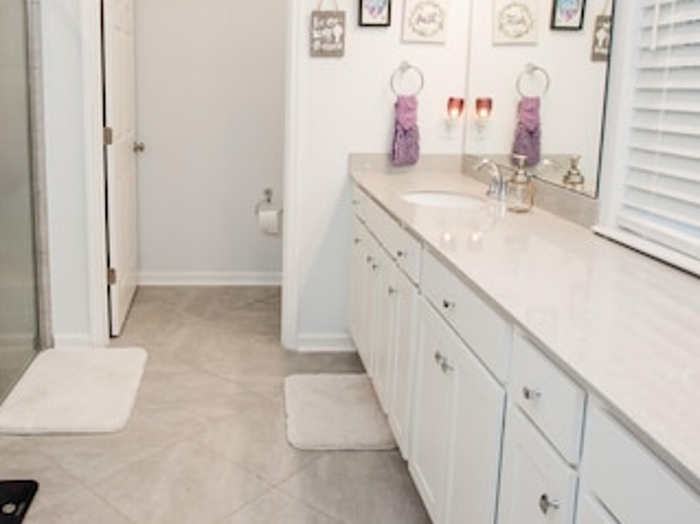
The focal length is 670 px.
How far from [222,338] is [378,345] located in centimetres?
114

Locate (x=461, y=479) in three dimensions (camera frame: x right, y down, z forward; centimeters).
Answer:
(25, 51, 172)

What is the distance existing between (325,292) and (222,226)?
3.82 feet

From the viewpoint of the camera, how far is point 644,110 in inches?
76.9

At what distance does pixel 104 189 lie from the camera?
308cm

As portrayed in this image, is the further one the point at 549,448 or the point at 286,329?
the point at 286,329

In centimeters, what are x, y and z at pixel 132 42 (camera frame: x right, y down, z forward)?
(-127, -128, 370)

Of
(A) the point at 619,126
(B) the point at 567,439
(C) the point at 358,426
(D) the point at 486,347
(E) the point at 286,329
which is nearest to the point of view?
(B) the point at 567,439

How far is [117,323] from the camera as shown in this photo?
132 inches

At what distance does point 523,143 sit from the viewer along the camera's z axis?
2704mm

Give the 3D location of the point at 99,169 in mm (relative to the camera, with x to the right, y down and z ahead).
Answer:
(-1181, -433, 3019)

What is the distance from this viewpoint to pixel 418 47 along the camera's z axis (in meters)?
3.13

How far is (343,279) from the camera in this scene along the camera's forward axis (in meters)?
3.38

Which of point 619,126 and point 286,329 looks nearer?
point 619,126

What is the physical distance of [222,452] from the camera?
2.48m

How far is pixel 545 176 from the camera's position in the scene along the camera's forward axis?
2.56 meters

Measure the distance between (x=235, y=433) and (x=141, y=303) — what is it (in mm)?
1590

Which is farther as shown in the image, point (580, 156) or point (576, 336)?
point (580, 156)

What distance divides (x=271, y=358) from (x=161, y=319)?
0.79 metres

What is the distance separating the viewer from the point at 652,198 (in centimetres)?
194

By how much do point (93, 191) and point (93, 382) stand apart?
87 cm

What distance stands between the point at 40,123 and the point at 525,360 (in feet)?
8.15

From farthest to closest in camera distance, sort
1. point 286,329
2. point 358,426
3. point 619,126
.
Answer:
point 286,329 > point 358,426 > point 619,126
